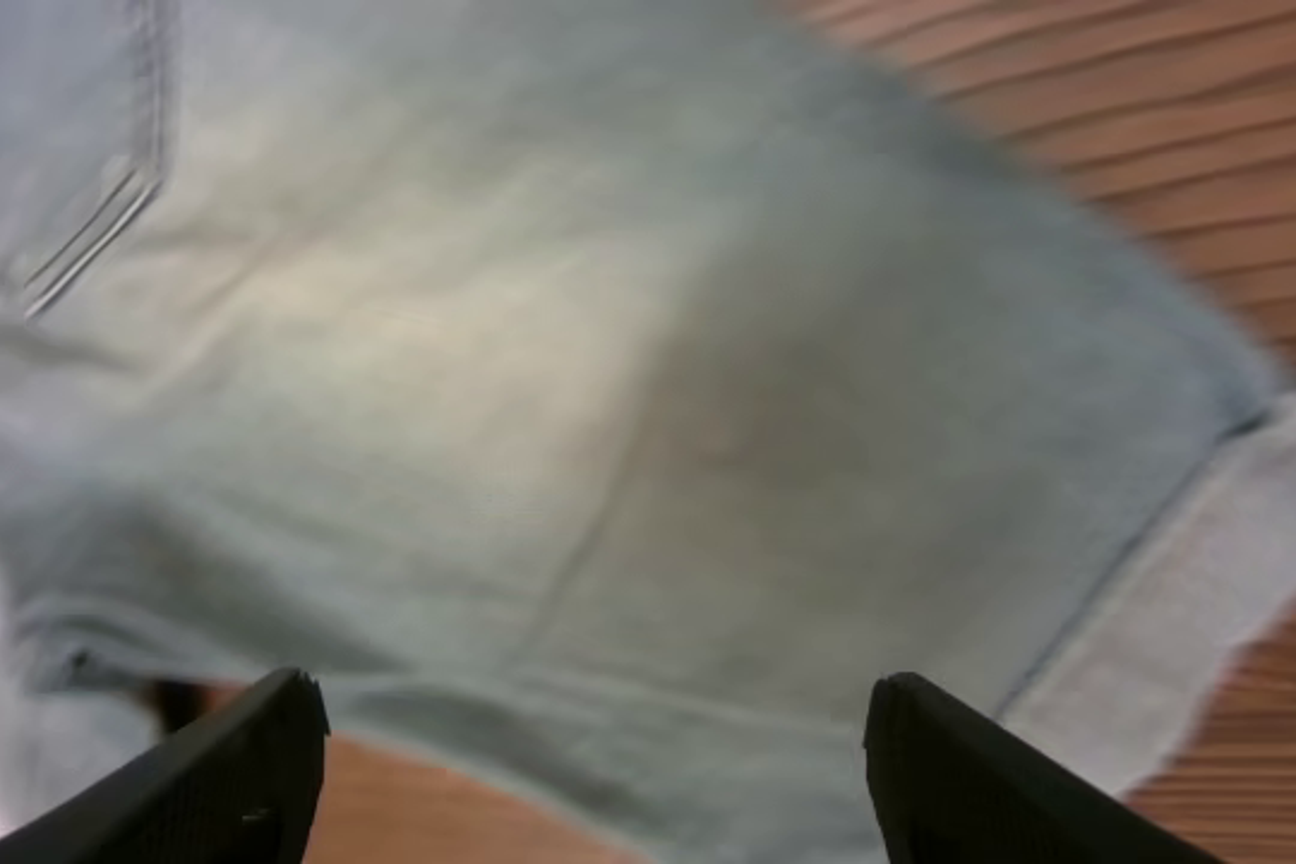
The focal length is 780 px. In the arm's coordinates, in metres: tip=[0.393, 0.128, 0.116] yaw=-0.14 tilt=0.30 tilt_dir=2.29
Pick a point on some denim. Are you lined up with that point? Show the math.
Denim: at (490, 356)
Spot straight below the gripper: (697, 453)
Error right in the picture ≈ -0.059 m
Error up in the picture ≈ 0.024 m
Picture right, in the arm's axes = (cos(yaw), sin(yaw)) = (cos(-0.14), sin(-0.14)) = (0.990, -0.140)
Picture up, in the arm's axes = (-sin(yaw), cos(yaw)) = (0.140, 0.990)
Move = error right × picture right + error up × picture up = -0.059 × (0.990, -0.140) + 0.024 × (0.140, 0.990) = (-0.055, 0.032) m
Goal = tip + move = (0.393, 0.128) + (-0.055, 0.032) = (0.338, 0.160) m
Distance to move = √((-0.055)² + 0.032²) = 0.064 m
Lined up (within 0.02 m)? 0.064 ≥ 0.02, so no
